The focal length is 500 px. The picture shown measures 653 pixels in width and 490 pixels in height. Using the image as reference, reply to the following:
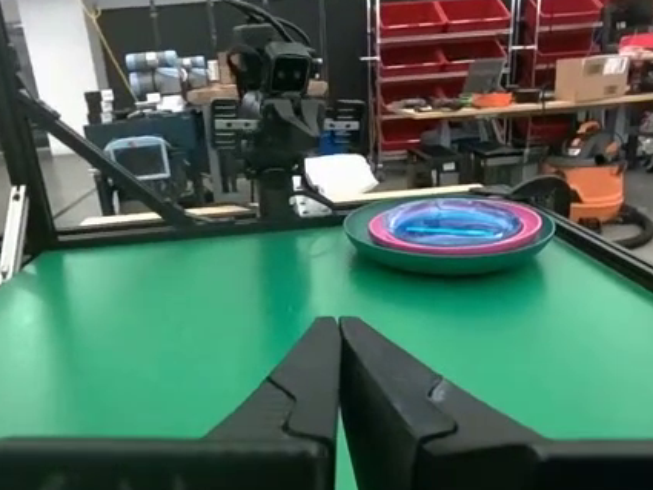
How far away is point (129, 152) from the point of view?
2.58 m

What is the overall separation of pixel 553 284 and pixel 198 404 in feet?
1.25

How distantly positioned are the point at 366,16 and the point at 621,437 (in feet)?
13.72

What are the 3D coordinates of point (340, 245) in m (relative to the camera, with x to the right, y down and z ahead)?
(0.017, 0.000, 0.688)

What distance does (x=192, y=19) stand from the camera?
3.78 m

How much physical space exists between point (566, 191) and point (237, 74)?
20.21 inches

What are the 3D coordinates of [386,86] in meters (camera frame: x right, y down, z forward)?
(0.476, -1.289, 4.109)

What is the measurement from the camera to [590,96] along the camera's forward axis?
2.86 metres

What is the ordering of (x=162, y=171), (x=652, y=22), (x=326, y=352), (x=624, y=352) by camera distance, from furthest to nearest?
1. (x=652, y=22)
2. (x=162, y=171)
3. (x=624, y=352)
4. (x=326, y=352)

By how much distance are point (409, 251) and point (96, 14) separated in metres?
4.21

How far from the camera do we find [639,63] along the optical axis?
3054mm

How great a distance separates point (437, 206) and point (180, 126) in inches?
88.63

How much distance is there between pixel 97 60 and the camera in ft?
13.76

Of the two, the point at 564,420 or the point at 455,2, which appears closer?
the point at 564,420

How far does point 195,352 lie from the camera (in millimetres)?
437

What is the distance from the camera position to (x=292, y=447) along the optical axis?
0.03 m

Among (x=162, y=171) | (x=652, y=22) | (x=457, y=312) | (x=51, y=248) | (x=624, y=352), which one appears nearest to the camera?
(x=624, y=352)

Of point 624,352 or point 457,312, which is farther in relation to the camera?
point 457,312

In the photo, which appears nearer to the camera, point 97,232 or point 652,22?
point 97,232

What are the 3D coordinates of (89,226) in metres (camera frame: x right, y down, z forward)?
(-0.385, -0.030, 0.775)

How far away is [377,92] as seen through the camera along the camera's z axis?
13.227 feet

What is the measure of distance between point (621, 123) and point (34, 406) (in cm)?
341.9

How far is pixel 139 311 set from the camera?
1.697 feet
